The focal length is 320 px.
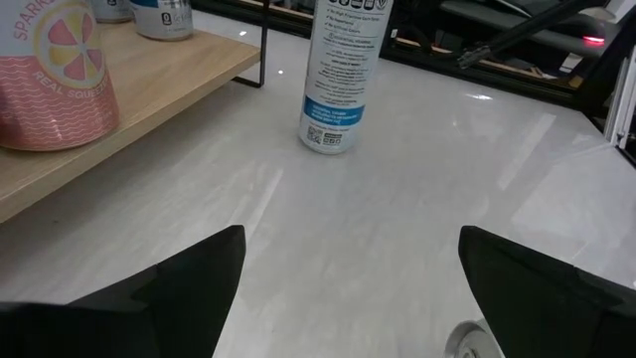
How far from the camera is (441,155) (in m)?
0.340

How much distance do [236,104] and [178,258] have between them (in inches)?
11.46

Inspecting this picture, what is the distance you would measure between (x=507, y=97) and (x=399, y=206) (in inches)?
14.62

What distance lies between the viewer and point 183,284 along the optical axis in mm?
68

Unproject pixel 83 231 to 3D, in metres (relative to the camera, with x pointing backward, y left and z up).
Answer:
(-0.195, 0.145, -0.030)

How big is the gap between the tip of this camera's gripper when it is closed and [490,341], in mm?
84

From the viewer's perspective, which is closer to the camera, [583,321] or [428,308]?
[583,321]

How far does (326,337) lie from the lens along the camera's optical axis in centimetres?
17.3

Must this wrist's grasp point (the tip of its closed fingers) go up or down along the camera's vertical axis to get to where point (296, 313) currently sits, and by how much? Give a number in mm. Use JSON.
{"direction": "down", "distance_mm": 54}

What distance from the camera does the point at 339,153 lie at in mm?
310

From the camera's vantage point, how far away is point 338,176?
0.282 meters

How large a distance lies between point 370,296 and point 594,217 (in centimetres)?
25.8

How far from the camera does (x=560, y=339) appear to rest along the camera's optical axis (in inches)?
2.63

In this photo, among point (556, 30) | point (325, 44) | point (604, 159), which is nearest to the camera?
point (325, 44)

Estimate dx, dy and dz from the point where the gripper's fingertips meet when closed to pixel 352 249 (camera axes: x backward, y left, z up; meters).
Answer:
(-0.113, -0.012, -0.027)

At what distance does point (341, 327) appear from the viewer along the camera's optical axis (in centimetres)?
17.9

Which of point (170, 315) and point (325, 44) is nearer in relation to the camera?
point (170, 315)

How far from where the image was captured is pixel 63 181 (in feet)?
0.566

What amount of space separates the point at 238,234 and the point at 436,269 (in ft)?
0.553

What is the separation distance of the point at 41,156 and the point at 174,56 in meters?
0.168

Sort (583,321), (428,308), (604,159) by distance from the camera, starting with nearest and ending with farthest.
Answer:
(583,321) → (428,308) → (604,159)

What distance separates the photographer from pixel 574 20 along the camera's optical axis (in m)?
0.648

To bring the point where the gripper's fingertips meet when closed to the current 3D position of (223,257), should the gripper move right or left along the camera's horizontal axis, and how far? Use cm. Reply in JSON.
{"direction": "left", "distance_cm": 3.7}

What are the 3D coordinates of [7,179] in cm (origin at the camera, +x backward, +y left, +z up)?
(-15.5, 15.2, 0.2)

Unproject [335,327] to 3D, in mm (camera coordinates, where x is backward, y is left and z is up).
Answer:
(-178, -8, -80)

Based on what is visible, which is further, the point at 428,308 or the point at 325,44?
the point at 325,44

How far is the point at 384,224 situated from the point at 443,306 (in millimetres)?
71
